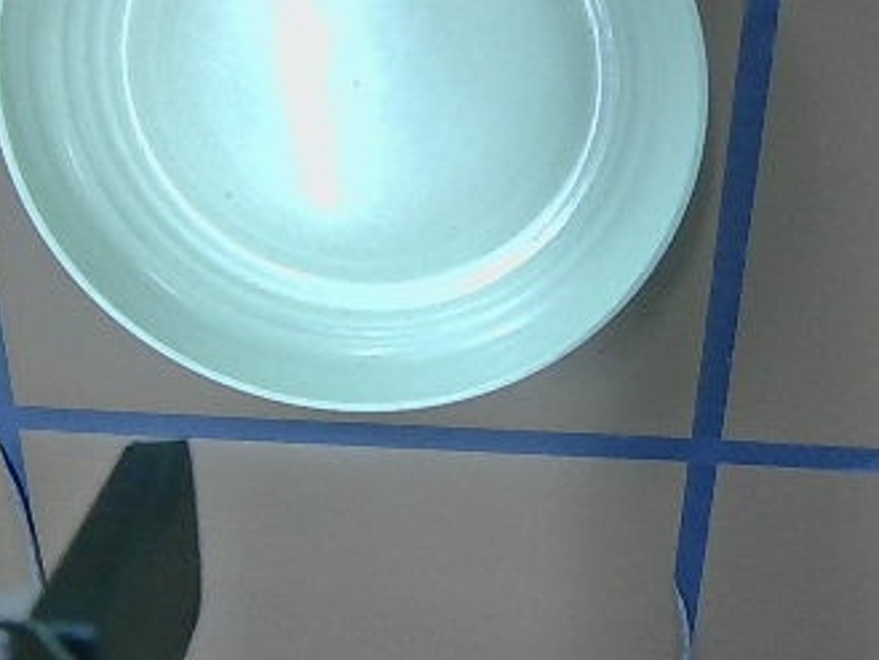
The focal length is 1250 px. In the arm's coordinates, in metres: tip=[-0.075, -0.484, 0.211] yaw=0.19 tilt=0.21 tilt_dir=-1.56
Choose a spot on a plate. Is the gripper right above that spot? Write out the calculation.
Plate: pixel (345, 60)
Where the gripper would land: (560, 8)
Gap right in the picture ≈ -0.061 m
Gap up in the picture ≈ -0.016 m
Picture right, in the arm's axes = (cos(yaw), sin(yaw)) = (cos(0.19), sin(0.19)) = (0.982, 0.189)
Picture up, in the arm's axes = (-sin(yaw), cos(yaw)) = (-0.189, 0.982)
Move = gap right × picture right + gap up × picture up = -0.061 × (0.982, 0.189) + (-0.016) × (-0.189, 0.982) = (-0.057, -0.027) m
Goal = tip + move = (-0.075, -0.484) + (-0.057, -0.027) = (-0.132, -0.511) m
Length of the move = √((-0.057)² + (-0.027)²) = 0.063 m
Lined up (within 0.02 m)? 0.063 ≥ 0.02, so no
